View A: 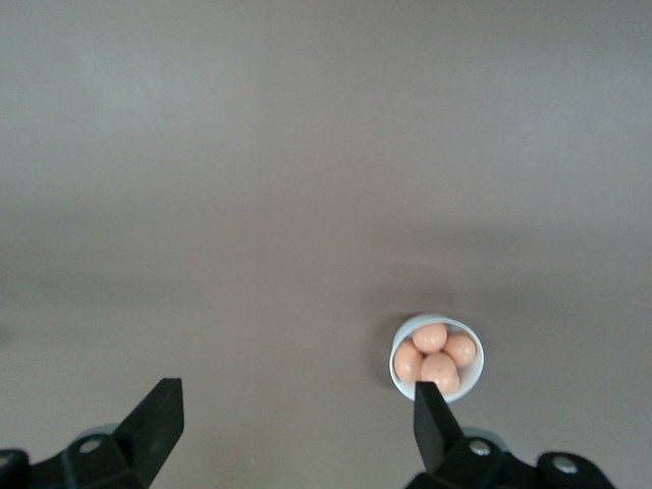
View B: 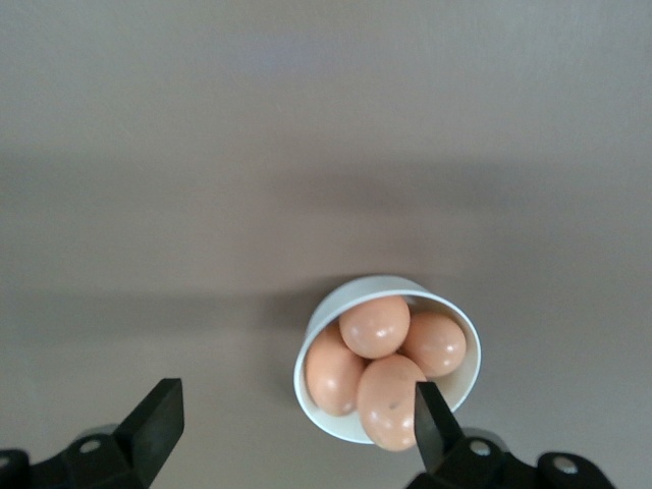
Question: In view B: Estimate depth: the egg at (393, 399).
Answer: 20.7 cm

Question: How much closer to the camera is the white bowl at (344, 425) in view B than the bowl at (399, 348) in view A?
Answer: 24.6 cm

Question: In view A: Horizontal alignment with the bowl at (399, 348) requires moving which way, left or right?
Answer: right

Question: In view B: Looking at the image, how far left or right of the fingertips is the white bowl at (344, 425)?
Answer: right by 2.2 cm

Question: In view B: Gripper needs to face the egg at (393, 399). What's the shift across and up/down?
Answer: right by 4.6 cm and down by 2.6 cm

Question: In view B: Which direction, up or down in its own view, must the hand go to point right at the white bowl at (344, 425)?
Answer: down

